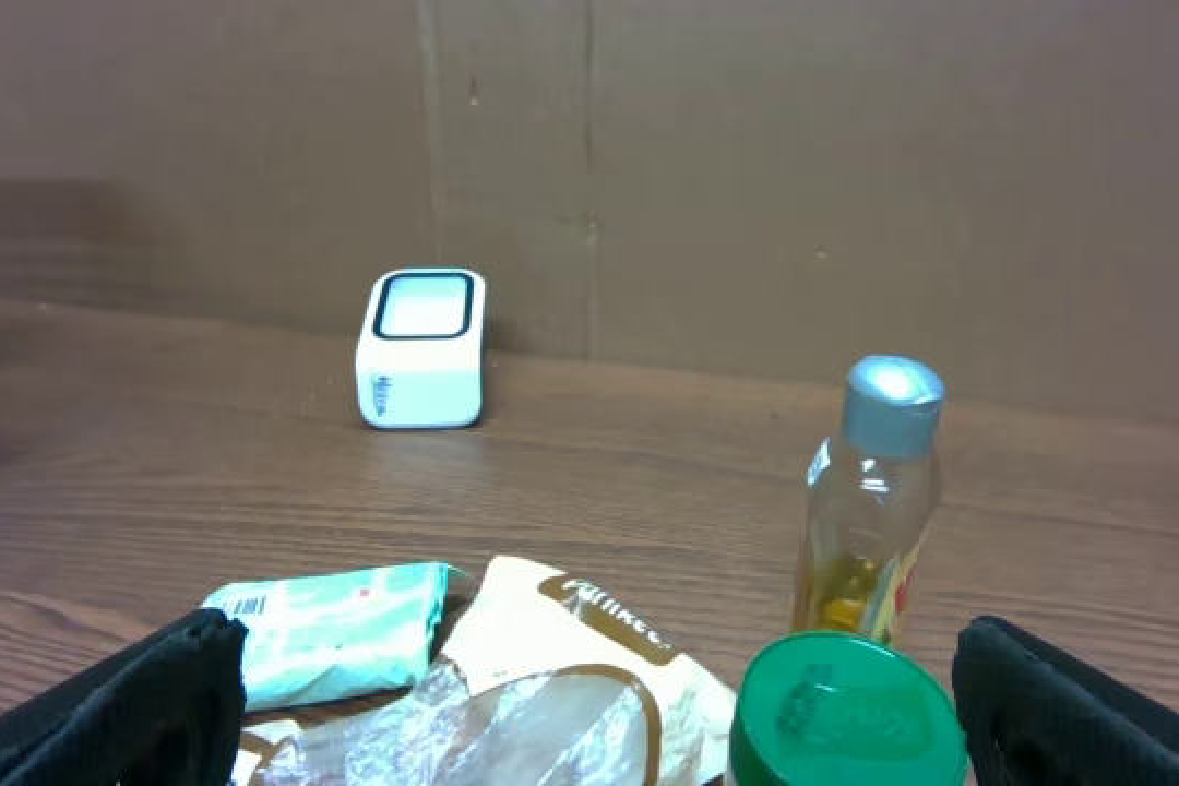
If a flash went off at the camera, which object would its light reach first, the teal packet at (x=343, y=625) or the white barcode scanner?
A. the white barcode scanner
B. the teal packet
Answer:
B
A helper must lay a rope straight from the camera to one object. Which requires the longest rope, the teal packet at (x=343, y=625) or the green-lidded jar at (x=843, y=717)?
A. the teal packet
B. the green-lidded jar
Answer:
A
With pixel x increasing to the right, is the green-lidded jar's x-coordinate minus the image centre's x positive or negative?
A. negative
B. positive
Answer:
B
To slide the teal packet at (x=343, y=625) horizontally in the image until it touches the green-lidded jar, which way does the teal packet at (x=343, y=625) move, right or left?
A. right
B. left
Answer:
A
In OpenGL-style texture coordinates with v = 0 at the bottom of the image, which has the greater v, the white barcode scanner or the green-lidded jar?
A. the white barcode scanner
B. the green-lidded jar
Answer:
A
